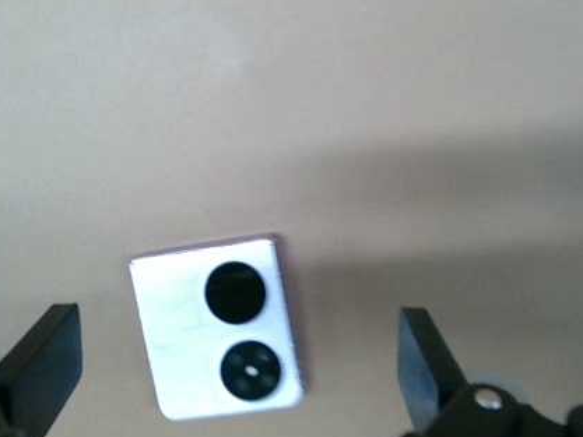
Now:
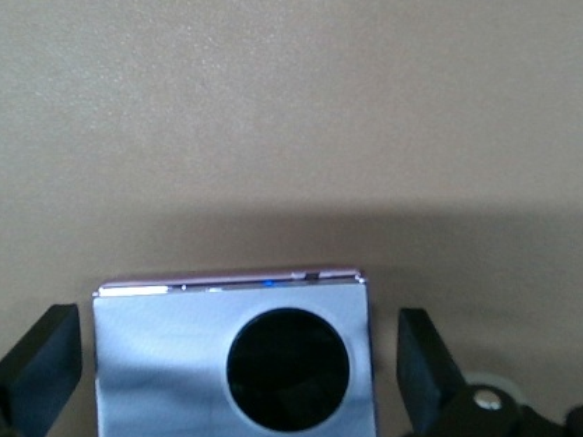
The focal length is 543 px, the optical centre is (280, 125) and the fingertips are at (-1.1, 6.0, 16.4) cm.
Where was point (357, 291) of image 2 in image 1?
[265, 244]
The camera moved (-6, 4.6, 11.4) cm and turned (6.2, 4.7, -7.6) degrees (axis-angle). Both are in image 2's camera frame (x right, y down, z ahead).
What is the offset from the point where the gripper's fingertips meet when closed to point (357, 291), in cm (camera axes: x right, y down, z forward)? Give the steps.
Match in image 1: (265, 244)
Lens distortion: small
Without the rotation = (265, 244) rotated by (-6.2, -4.7, 7.6) degrees = (199, 302)
Parallax in x = 199 − 357 = -158 px
Pixels from centre = 199 − 280 = -81 px
Depth = (focal length × move right − pixels from centre × move ahead) / parallax = (543 × (-6) − (-81) × 11.4) / (-158) = (-3258 − (-923.4)) / (-158) = -2334.6 / (-158) = 14.8 cm
Right of the camera = (x − centre x) × depth / focal length = (357 − 280) × 14.8 / 543 = 2.1 cm
Down from the camera = (y − centre y) × depth / focal length = (291 − 125) × 14.8 / 543 = 4.5 cm
From the fingertips = (right, down, depth) − fingertips = (2.1, 4.5, 14.8) − (-1.1, 6.0, 16.4) = (3.2, -1.5, -1.6) cm
Between the fingers? maybe
